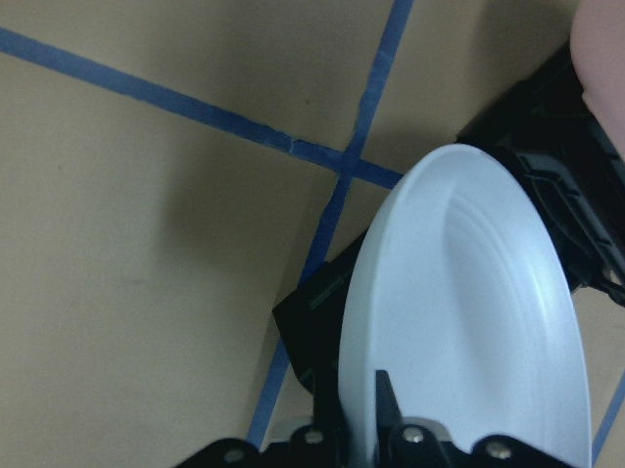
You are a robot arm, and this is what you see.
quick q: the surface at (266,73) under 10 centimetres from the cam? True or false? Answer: False
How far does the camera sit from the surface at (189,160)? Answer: 21.8 centimetres
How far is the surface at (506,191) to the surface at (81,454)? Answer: 25.3 centimetres
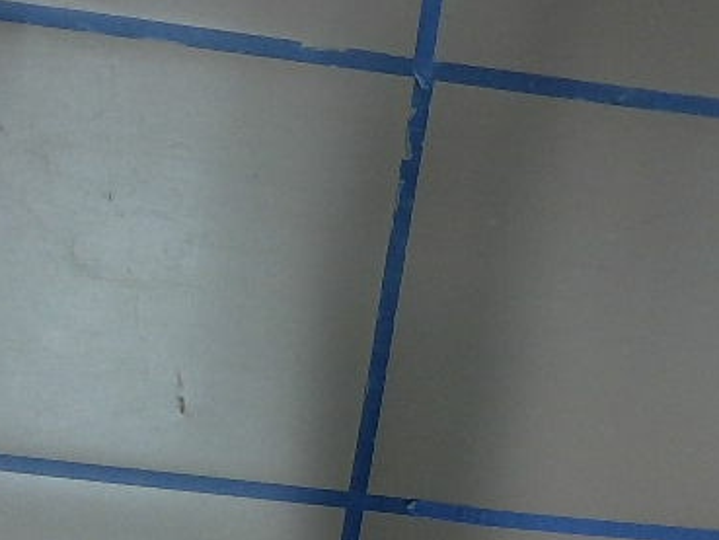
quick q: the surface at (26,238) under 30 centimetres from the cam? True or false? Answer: False
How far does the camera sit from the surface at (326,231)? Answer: 47.3 centimetres
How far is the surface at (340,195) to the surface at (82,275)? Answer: 14.1 centimetres
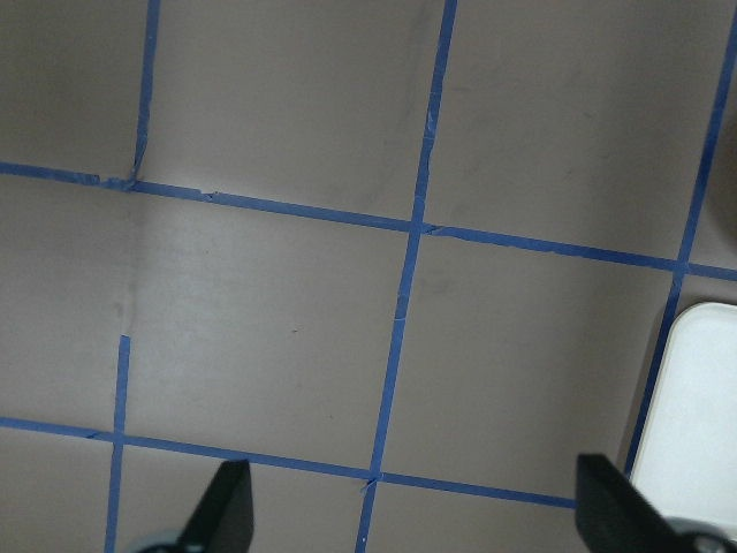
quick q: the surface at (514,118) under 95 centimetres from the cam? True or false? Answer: True
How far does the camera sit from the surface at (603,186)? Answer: 46.0 centimetres
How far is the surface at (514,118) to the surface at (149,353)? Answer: 38.6 centimetres
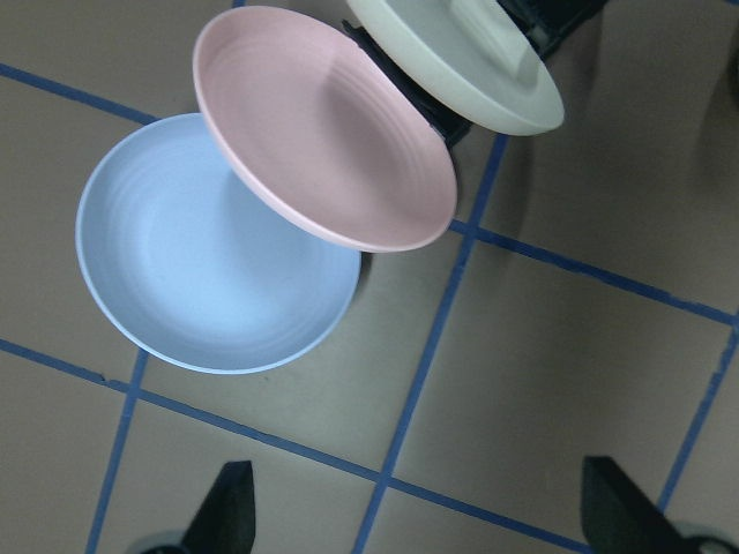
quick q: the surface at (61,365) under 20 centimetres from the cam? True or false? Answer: False
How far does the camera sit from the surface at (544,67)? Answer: 39.9 centimetres
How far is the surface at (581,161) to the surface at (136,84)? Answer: 37.7 centimetres
